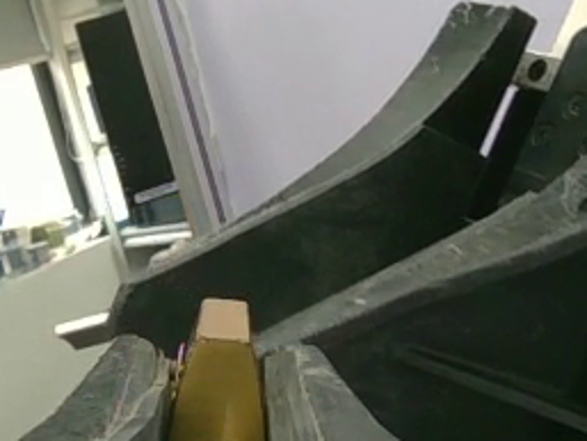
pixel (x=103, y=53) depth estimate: 98.6 centimeters
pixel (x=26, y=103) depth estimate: 318.1 centimeters
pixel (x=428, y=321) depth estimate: 17.9 centimeters
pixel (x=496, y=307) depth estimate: 18.3 centimeters
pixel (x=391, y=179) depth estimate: 21.9 centimeters
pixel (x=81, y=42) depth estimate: 100.4 centimeters
